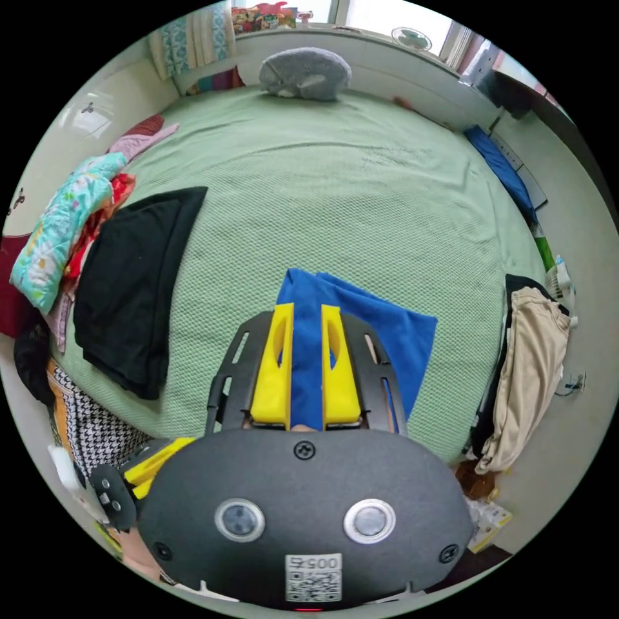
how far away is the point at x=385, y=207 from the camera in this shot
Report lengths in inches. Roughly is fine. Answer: about 12 inches
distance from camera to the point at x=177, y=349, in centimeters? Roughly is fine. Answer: about 24 centimeters
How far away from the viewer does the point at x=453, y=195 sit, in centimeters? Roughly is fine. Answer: about 33 centimeters
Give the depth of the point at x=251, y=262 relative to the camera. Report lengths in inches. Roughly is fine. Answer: about 10 inches
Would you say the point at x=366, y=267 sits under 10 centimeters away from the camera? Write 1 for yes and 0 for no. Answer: 0
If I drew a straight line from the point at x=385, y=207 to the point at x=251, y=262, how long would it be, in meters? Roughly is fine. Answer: about 0.27 meters
